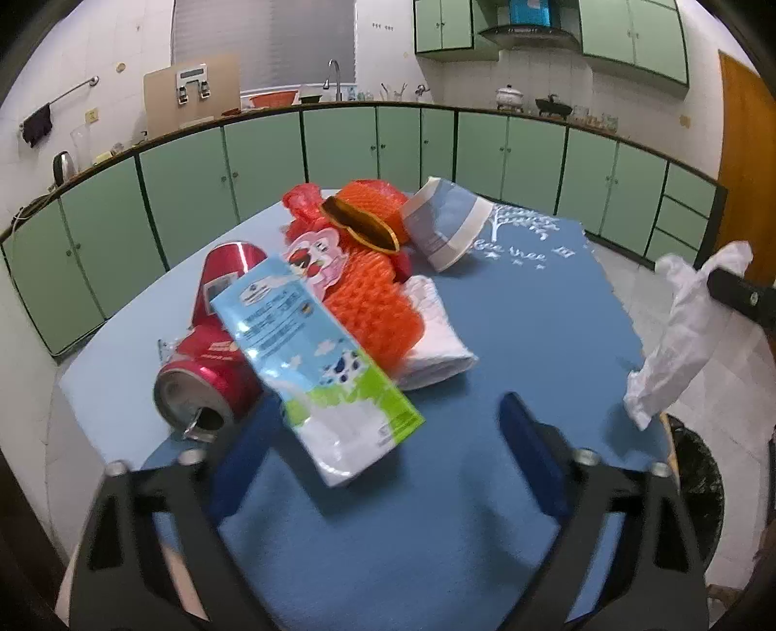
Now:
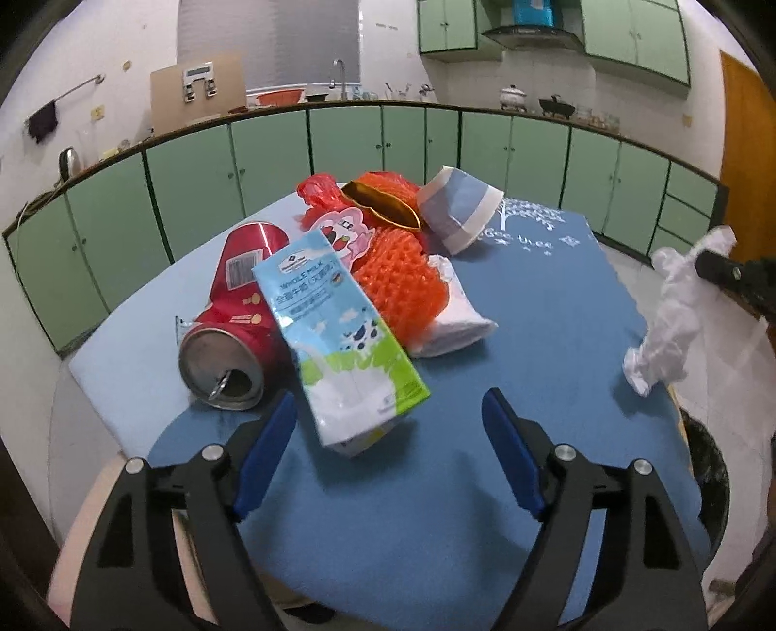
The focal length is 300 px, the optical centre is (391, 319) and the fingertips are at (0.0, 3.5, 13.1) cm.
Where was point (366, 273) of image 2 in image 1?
[336, 303]
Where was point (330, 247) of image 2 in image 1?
[296, 273]
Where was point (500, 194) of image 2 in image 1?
[490, 204]
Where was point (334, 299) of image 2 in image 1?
[306, 331]
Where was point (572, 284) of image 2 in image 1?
[564, 302]
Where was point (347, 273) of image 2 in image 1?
[317, 303]
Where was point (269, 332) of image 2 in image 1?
[243, 366]
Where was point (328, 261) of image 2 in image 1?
[293, 289]
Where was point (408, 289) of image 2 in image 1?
[377, 321]
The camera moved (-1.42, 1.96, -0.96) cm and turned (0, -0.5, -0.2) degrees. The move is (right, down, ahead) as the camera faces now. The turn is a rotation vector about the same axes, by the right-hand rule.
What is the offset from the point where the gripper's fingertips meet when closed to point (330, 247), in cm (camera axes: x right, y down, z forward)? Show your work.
Same point in image 1: (296, 273)
Lens distortion: small
Corrected for the turn = (296, 273) rotated by (0, 0.5, 0.2) degrees = (299, 273)
Shift in x = 299 - 330 = -31 px
Pixels from centre = 299 - 391 = -92 px
Depth = (focal length × move right - pixels from centre × move ahead) / shift = (300 × (-1.42) - (-92) × (-0.96)) / (-31) = (-426 - 88.32) / (-31) = -514.32 / (-31) = 16.6 cm
Right of the camera ≈ -3.5 cm
Down from the camera ≈ -4.1 cm
Offset = (right, down, depth) - fingertips = (-3.5, -4.1, 16.6) - (0.0, 3.5, 13.1) = (-3.5, -7.6, 3.5) cm
Between the fingers? no
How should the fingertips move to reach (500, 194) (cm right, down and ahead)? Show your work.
Same point in image 1: (490, 204)
Lens distortion: too large to triangulate
Depth ≈ 29.1 cm
Right of the camera ≈ 11.9 cm
Down from the camera ≈ -13.6 cm
Offset = (right, down, depth) - fingertips = (11.9, -13.6, 29.1) - (0.0, 3.5, 13.1) = (11.9, -17.1, 16.0) cm
Between the fingers? no
